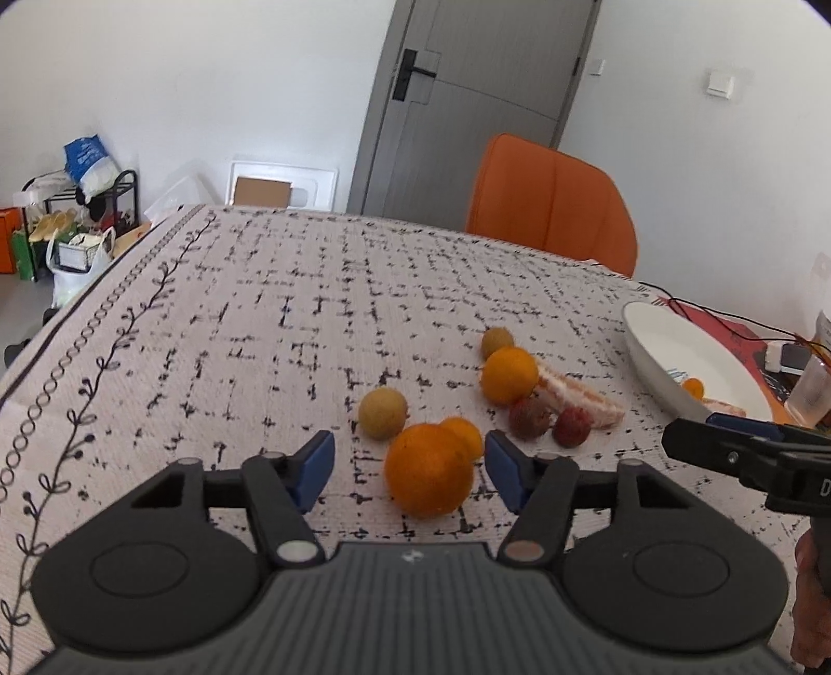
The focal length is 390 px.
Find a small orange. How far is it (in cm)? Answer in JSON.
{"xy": [428, 470], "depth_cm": 15.1}
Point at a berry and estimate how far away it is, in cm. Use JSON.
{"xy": [572, 427], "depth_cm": 22.2}
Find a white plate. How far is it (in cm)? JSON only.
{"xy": [662, 340], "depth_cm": 37.4}
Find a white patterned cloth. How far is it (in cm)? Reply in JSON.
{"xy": [238, 334], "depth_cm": 23.4}
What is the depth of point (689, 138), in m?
0.86
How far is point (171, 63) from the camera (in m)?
1.05
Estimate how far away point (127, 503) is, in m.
0.06
